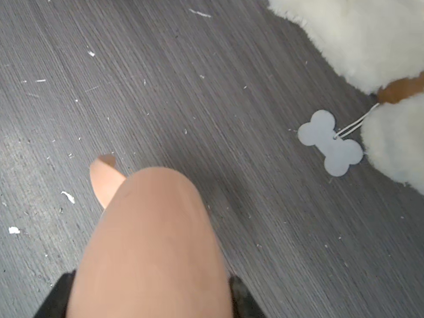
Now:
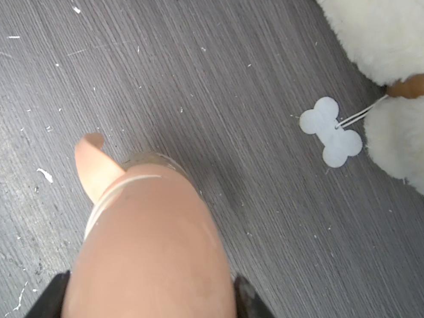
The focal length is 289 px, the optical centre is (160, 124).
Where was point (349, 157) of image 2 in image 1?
[351, 166]
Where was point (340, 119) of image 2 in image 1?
[337, 129]
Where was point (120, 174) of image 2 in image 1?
[124, 182]
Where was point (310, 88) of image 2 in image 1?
[305, 103]
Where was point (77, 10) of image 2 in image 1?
[92, 53]
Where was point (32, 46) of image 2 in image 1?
[56, 87]
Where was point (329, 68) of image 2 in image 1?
[322, 83]
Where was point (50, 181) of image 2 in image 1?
[72, 202]
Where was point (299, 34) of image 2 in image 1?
[289, 56]
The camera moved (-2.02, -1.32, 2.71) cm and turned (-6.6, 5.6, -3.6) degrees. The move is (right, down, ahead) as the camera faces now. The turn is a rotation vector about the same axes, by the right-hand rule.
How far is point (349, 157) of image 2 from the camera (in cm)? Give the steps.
Match in image 1: (351, 166)
Lens distortion: small
Corrected for the turn = (351, 166) rotated by (6.6, -5.6, 3.6) degrees = (309, 141)
Disparity in x = 309 - 349 = -40 px
Pixels from centre = 309 - 160 = 149 px
Depth = (focal length * move right - pixels from centre * move ahead) / disparity = (289 * (-2.02) - 149 * 2.71) / (-40) = (-583.78 - 403.79) / (-40) = -987.57 / (-40) = 24.7 cm
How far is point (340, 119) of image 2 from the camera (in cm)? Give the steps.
Match in image 1: (337, 129)
Lens distortion: small
Corrected for the turn = (337, 129) rotated by (6.6, -5.6, 3.6) degrees = (301, 106)
Disparity in x = 301 - 340 = -39 px
Pixels from centre = 301 - 160 = 141 px
Depth = (focal length * move right - pixels from centre * move ahead) / disparity = (289 * (-2.02) - 141 * 2.71) / (-39) = (-583.78 - 382.11) / (-39) = -965.89 / (-39) = 24.8 cm
